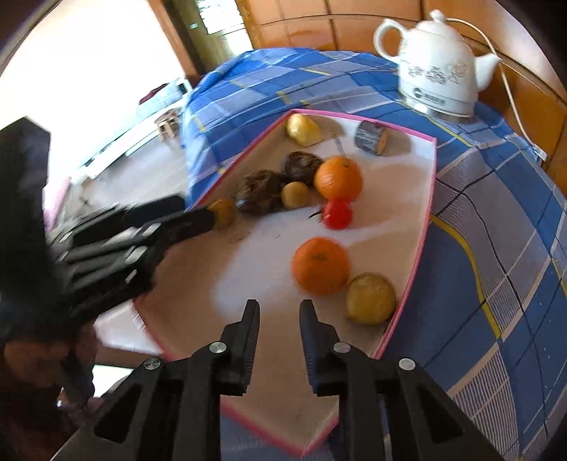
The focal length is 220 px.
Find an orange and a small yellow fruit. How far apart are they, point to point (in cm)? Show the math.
Orange: pixel (319, 263), depth ≈ 13.2 cm
Small yellow fruit: pixel (371, 296), depth ≈ 12.1 cm
Offset in the image plane ≈ 3.7 cm
Depth offset = 13.2 - 12.1 = 1.1 cm
Total distance = √(offset in the image plane² + depth offset²) = √(3.7² + 1.1²) = 3.9 cm
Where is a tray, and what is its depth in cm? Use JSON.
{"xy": [207, 279], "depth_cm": 18.6}
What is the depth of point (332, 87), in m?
0.320
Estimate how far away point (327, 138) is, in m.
0.245
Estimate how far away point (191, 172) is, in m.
0.302
